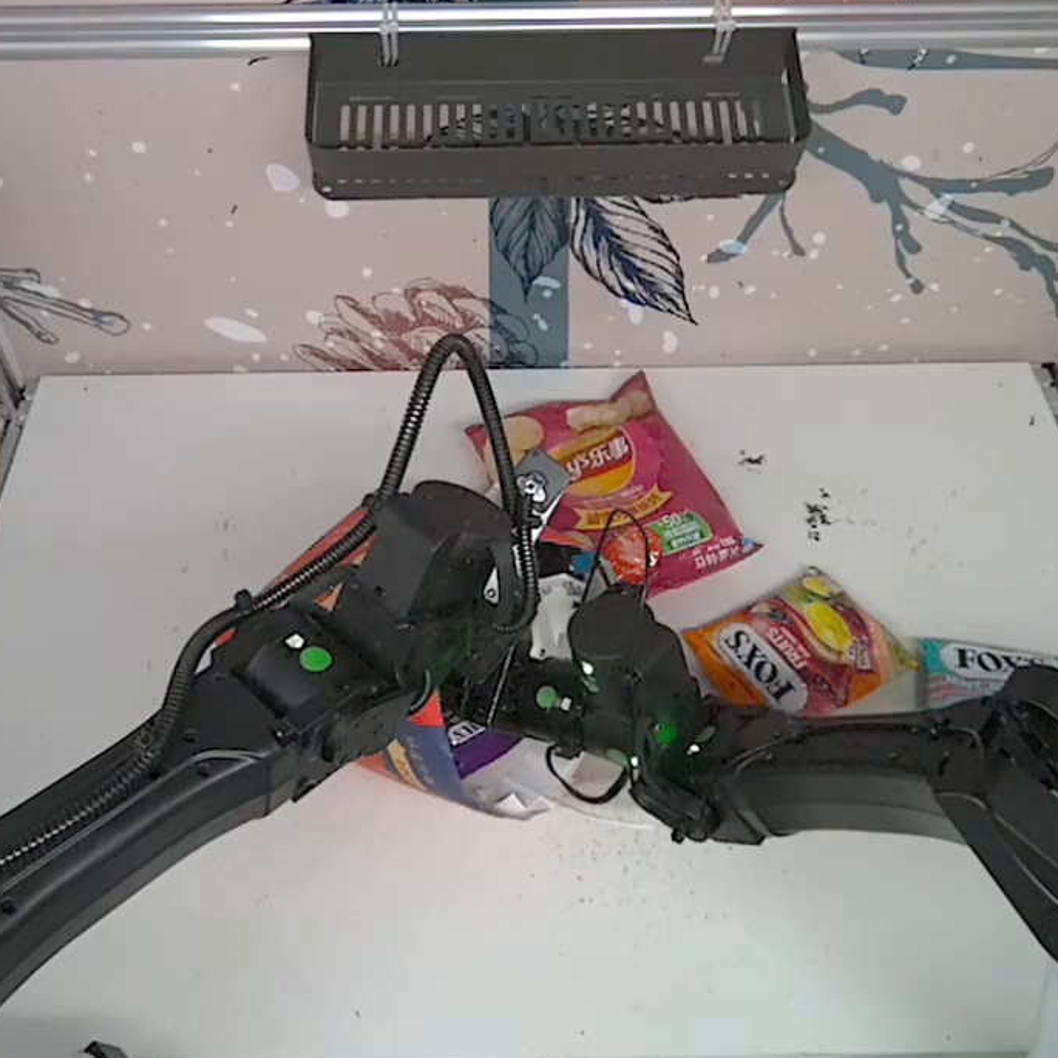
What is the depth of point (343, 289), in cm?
119.4
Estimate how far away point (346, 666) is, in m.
0.552
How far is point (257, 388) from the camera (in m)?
1.251
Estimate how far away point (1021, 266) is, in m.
1.169
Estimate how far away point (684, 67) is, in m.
0.958
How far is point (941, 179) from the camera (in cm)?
109.5
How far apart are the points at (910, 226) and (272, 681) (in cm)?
88.2
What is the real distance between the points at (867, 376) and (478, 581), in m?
0.779
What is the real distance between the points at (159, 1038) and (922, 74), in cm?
101.6
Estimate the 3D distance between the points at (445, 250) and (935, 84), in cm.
48.3
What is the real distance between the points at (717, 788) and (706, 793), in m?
0.008
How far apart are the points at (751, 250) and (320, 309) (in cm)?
46.1
